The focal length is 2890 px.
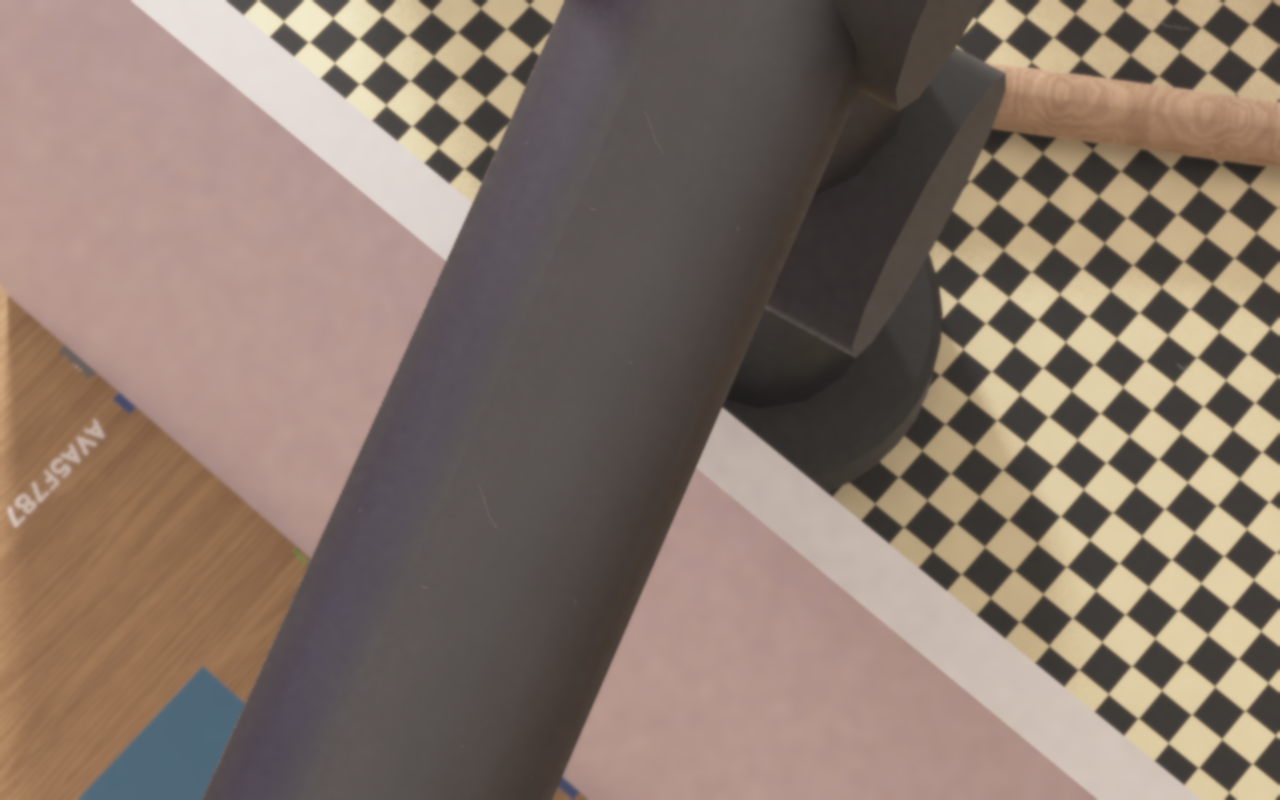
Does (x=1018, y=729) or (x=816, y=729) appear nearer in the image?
(x=1018, y=729)

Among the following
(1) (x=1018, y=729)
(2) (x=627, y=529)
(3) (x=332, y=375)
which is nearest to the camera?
(2) (x=627, y=529)

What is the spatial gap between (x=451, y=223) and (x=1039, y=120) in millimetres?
295

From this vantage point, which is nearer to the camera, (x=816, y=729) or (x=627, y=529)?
(x=627, y=529)

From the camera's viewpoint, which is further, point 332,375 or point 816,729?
point 332,375

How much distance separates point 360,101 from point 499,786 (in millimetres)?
518

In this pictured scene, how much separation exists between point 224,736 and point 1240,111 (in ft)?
2.67

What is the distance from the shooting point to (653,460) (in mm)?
684

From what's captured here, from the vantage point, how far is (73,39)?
1.05 m

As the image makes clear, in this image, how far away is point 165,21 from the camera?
3.069 feet

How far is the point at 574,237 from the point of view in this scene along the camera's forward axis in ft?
2.23

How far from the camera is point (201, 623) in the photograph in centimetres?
171.3

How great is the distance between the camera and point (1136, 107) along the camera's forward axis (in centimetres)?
110.4

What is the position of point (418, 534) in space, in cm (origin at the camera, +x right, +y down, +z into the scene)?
(-5.1, 3.1, 66.8)

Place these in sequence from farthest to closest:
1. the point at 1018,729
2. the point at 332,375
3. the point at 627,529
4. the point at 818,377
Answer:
the point at 332,375 → the point at 818,377 → the point at 1018,729 → the point at 627,529

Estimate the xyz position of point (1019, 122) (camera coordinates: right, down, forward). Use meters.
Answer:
(0.146, -0.107, 1.111)

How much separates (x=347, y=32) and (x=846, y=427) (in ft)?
0.86

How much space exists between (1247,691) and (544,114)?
47.1 centimetres

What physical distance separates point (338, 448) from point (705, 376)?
666 mm

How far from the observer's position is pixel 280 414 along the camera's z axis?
1.38 m

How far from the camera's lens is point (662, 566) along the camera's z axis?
1.03 m

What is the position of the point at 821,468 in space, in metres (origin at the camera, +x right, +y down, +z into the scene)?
(0.066, 0.025, 1.052)

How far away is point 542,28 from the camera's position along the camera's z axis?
114.5 cm
